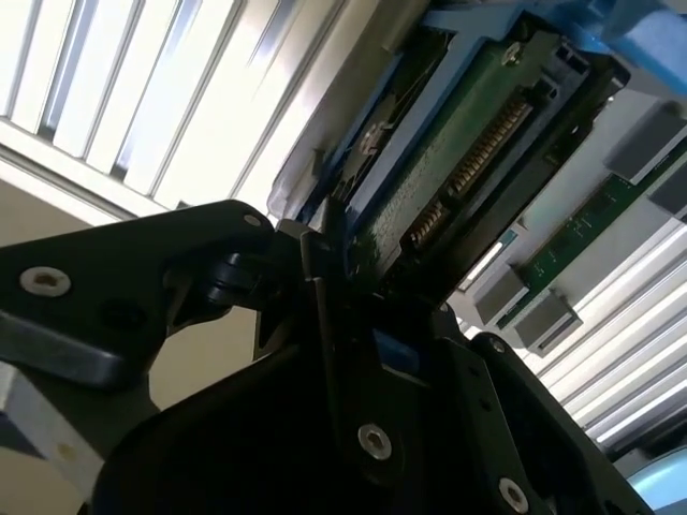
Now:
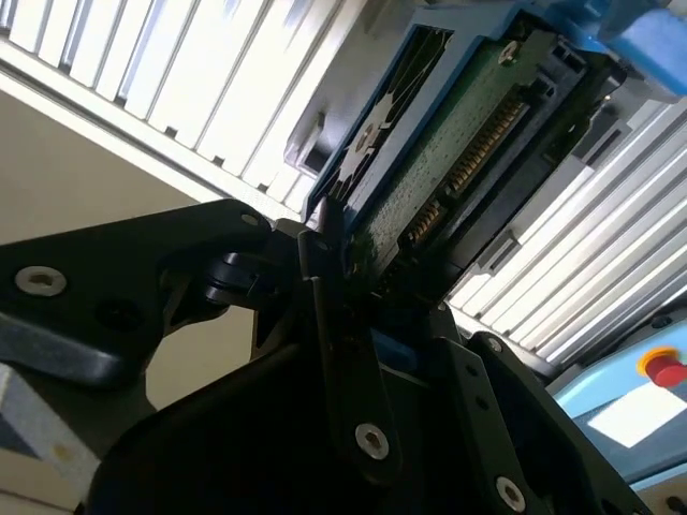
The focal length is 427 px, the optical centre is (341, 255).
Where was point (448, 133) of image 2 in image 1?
moved
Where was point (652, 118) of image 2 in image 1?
out of view
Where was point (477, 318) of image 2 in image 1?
hidden
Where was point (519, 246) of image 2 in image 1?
[576, 323]
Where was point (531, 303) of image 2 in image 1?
[582, 379]
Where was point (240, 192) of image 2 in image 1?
hidden
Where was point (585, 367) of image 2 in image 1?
[647, 456]
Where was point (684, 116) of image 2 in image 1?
out of view
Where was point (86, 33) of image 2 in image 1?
out of view
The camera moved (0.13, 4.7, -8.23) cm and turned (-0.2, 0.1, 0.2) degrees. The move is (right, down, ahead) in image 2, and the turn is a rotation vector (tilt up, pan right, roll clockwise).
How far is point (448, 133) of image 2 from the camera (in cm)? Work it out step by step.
Match in image 1: it moved, so can't triangulate
Estimated depth ≈ 11.3 cm
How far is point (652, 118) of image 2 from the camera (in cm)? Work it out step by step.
Match in image 1: out of view, so can't triangulate
Estimated depth ≈ 31.2 cm
